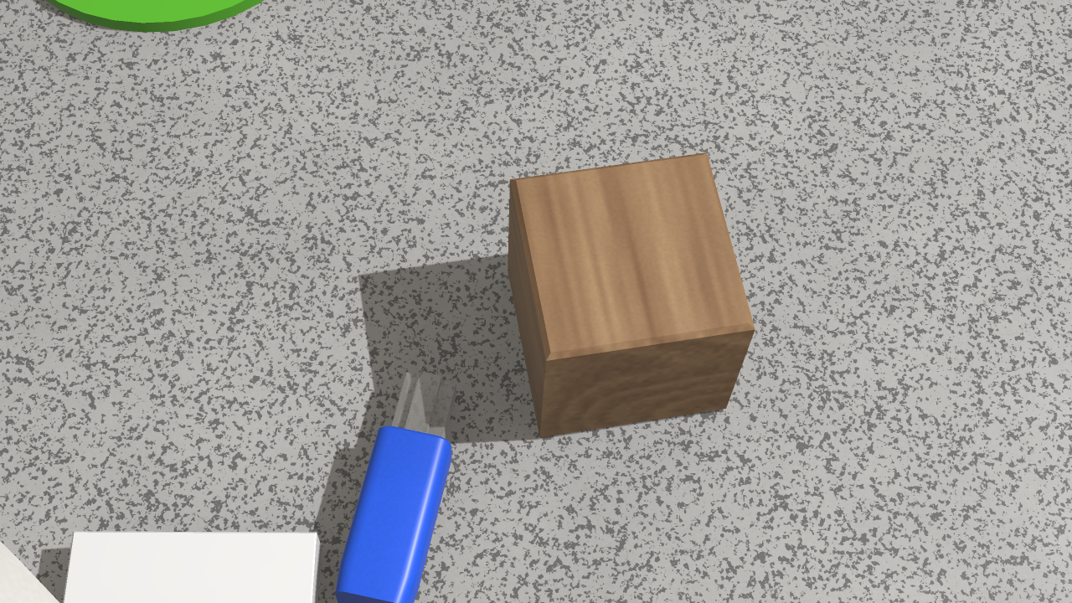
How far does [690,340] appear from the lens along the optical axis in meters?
0.304

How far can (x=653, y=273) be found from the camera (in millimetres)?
309

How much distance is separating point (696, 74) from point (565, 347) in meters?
0.117

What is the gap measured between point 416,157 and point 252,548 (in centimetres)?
11.2

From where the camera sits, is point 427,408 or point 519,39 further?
point 519,39

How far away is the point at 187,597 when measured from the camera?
12.15 inches

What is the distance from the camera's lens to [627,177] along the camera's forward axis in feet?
1.050

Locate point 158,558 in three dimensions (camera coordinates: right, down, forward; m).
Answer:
(-0.080, 0.055, 0.312)

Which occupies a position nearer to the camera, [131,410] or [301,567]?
[301,567]

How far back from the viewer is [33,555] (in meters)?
0.323

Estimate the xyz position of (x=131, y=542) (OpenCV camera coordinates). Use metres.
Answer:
(-0.087, 0.052, 0.314)

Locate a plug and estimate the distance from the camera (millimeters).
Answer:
(399,497), 317 millimeters

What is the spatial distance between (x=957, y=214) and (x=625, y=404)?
10.6cm

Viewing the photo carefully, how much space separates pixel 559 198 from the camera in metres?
0.317

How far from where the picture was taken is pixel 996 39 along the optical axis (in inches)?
15.58

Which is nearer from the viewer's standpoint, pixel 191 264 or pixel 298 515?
pixel 298 515

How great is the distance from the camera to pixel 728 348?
0.312 m
